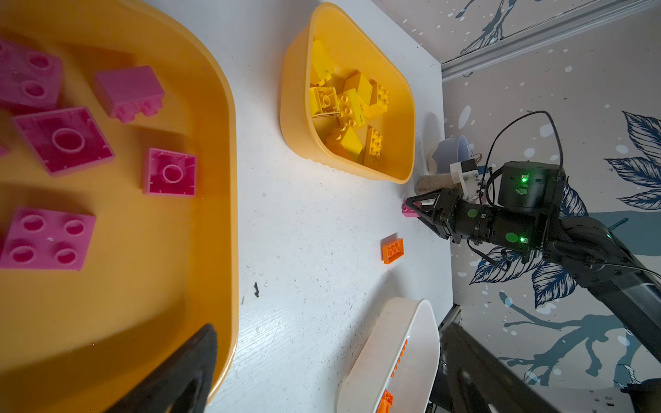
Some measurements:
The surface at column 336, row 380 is 0 millimeters above the tabletop.
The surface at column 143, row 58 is 26 millimeters above the tabletop.
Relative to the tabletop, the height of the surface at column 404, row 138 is 49 millimeters.
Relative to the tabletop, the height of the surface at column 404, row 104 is 52 millimeters.
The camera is 235 millimeters above the tabletop.
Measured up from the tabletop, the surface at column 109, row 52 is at 17 millimeters.
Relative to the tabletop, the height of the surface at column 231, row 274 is 66 millimeters.
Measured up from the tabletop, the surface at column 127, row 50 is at 27 millimeters.
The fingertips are 168 millimeters off the tabletop.
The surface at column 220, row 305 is 52 millimeters above the tabletop.
